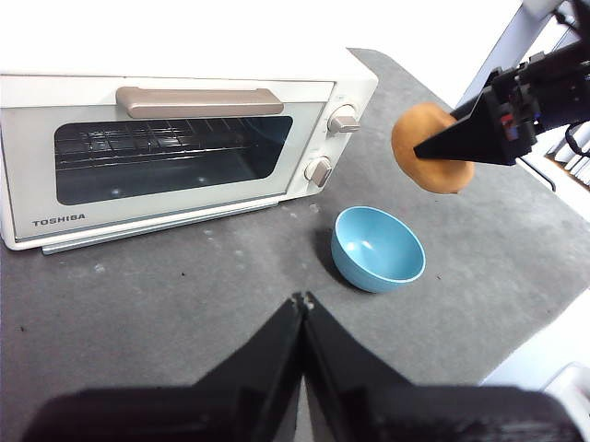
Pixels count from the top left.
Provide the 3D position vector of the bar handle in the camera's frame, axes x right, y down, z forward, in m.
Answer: (-0.114, -0.085, 0.301)
